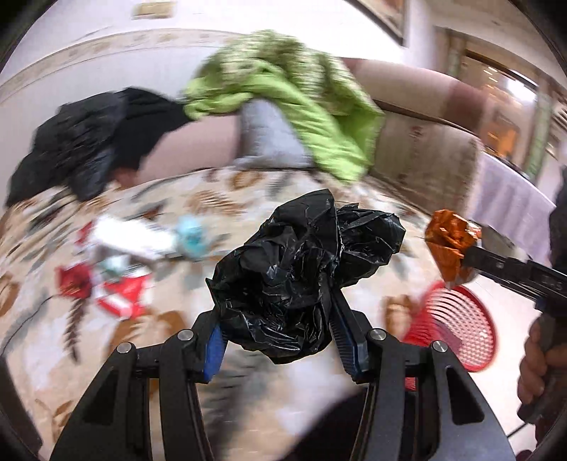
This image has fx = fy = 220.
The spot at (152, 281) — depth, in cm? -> The spot at (152, 281) sits about 28.0 cm away.
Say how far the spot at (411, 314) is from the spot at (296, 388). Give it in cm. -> It comes to 23.6 cm.
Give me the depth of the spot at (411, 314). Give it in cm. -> Around 30.8 cm.
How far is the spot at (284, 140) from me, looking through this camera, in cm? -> About 68.0 cm from the camera.
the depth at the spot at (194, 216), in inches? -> 16.9 in.
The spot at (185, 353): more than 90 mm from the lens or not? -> No.
